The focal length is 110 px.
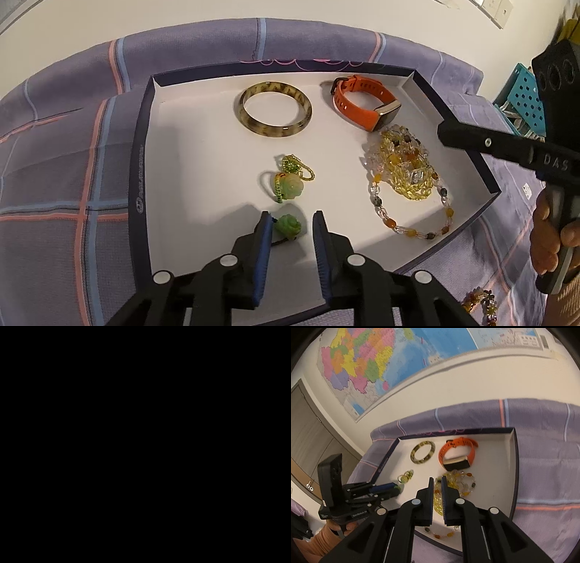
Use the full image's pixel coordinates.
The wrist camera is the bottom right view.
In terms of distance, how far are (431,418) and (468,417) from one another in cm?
10.7

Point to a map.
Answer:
[399, 355]

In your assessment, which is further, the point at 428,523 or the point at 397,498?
the point at 397,498

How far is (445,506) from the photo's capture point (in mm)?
76

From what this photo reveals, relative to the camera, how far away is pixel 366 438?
29.98 inches

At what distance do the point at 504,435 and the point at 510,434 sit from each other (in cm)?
1.1

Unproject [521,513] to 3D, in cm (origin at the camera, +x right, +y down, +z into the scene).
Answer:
(10.9, 7.8, 9.4)

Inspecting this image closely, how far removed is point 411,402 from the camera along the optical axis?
303mm

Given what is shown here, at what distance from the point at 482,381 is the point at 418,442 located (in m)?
0.213

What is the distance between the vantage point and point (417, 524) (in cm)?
6.6

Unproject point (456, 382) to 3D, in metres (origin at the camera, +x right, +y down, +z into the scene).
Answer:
(0.044, -0.154, 0.201)

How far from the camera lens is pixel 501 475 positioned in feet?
0.464

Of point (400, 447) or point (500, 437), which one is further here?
point (400, 447)

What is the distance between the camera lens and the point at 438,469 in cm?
20.7

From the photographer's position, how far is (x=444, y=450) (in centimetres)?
21.5

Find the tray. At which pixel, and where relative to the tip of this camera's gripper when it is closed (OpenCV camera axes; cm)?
(512, 465), offset (11.4, -1.8, 0.8)

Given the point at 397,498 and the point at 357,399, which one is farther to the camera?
the point at 357,399

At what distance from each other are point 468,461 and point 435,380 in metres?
0.195

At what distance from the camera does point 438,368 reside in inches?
7.29
